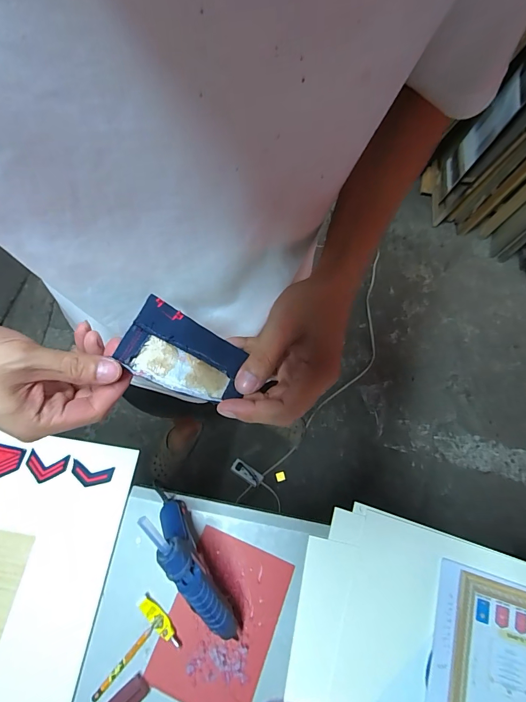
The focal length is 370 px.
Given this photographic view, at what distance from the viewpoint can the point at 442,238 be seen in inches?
64.32

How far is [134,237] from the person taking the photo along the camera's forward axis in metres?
0.272

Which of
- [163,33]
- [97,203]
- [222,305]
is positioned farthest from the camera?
[222,305]

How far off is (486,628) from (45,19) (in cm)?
71.2

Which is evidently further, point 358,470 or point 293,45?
point 358,470

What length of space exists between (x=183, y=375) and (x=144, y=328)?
47mm

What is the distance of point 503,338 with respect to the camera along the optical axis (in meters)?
1.411

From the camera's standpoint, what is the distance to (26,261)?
0.264 m

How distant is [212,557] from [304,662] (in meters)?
0.175

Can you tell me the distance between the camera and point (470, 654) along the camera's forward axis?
47.5 cm

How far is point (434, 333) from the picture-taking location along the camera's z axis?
1.430 m

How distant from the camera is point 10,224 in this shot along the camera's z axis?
239mm

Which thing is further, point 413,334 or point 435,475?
point 413,334

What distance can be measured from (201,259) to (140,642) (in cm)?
51.1

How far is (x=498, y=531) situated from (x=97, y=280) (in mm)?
1375

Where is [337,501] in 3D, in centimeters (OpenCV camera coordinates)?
(23.8, 48.5, 117.9)

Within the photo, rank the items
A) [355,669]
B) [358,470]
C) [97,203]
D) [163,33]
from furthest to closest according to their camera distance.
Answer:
[358,470], [355,669], [97,203], [163,33]

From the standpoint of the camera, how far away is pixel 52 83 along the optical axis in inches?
6.59

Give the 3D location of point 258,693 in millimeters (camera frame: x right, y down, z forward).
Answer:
(-5, 434, 465)

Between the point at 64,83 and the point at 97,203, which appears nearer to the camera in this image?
the point at 64,83

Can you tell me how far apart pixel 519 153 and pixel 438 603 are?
1.445m

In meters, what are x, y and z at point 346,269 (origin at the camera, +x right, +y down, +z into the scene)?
(0.064, -0.062, 0.281)

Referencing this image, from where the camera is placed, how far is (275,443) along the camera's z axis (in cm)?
125.1
